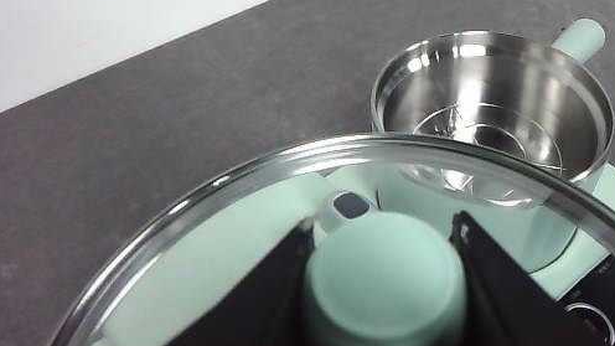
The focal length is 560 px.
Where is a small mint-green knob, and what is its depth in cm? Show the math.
Position in the image: (383, 299)
Opposite edges: (303, 304), (466, 304)
Apparent size = 466 − 303 = 163 px
Real size ≈ 2.8 cm
Distance = focal length × real size / apparent size = 560 × 2.8 / 163 = 9.6 cm
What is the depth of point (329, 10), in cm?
70.4
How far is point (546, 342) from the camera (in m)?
0.07
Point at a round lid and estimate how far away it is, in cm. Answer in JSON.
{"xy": [387, 273], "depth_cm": 9.8}
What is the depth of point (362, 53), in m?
0.64
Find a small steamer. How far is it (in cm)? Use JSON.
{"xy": [492, 106], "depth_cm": 43.4}
